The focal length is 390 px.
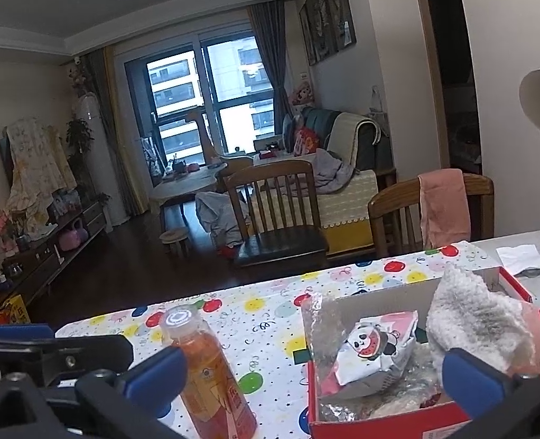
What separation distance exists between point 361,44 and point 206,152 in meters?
2.91

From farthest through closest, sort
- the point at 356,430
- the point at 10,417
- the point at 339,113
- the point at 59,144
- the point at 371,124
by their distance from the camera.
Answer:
1. the point at 59,144
2. the point at 339,113
3. the point at 371,124
4. the point at 356,430
5. the point at 10,417

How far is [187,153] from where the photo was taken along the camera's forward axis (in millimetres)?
5074

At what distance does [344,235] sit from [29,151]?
319.9 centimetres

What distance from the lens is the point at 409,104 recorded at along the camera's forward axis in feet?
6.84

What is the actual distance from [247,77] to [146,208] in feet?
6.93

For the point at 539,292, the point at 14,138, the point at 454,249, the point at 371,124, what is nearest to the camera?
the point at 539,292

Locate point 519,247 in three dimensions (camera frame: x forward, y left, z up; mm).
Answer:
(685, -503, -48)

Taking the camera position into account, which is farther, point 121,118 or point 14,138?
point 121,118

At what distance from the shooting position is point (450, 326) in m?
0.34

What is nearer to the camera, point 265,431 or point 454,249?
point 265,431

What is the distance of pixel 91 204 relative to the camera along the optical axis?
430.4 centimetres

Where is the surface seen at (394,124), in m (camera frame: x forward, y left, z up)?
(2.120, -0.695, 0.553)

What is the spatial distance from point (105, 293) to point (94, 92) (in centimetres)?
294.7

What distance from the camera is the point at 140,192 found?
499.3 centimetres

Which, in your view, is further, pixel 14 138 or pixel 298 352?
pixel 14 138

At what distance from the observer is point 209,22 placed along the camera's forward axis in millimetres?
4517

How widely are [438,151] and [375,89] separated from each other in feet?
1.74

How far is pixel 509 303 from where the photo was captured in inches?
11.62

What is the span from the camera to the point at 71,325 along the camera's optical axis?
32.83 inches

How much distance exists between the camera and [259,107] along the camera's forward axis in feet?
16.32

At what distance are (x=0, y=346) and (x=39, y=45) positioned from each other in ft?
15.13

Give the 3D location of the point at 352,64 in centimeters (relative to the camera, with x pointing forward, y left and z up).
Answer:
(259.8, -55.0, 110.6)
